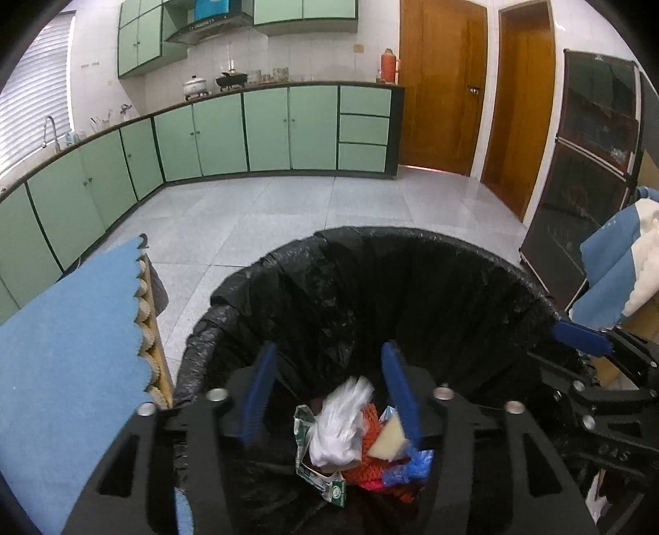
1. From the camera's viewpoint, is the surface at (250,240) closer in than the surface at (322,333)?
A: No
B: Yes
A
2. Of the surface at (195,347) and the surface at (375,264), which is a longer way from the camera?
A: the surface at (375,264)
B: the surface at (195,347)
A
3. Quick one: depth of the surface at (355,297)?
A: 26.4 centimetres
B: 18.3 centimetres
A
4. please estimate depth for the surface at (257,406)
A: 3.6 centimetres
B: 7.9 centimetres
B
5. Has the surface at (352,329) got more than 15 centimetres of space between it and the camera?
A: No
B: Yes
B
